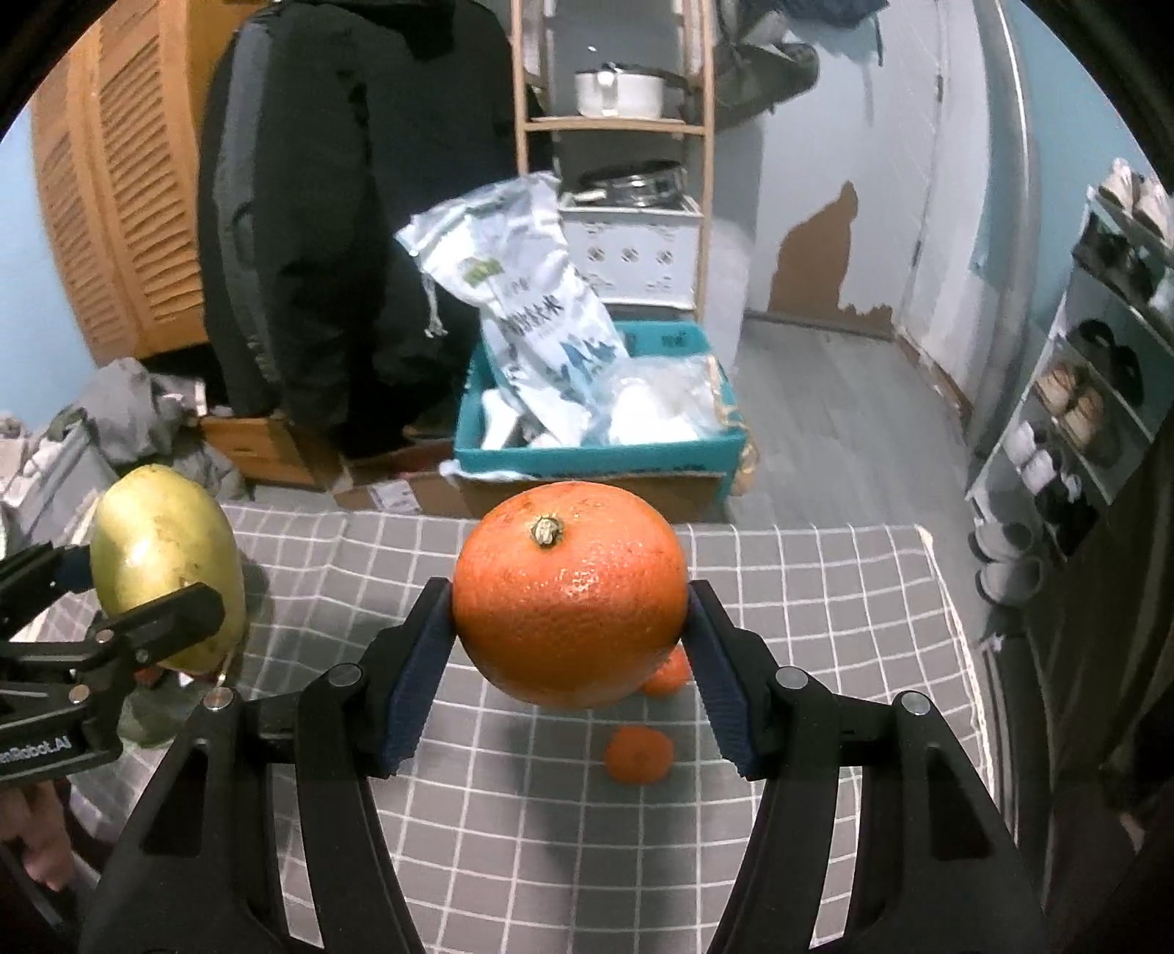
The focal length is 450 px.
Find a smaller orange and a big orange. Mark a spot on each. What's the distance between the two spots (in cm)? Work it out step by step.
Smaller orange: pixel (637, 756), depth ~ 24.6 cm
Big orange: pixel (572, 577), depth ~ 9.3 cm
Gap across the image ~ 16.4 cm
Depth gap = 24.6 - 9.3 = 15.3 cm
Total distance = sqrt(gap across the image**2 + depth gap**2) = sqrt(16.4**2 + 15.3**2) = 22.4 cm
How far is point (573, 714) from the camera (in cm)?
30.3
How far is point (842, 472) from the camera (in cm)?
95.5
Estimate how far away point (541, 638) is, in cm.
9.0
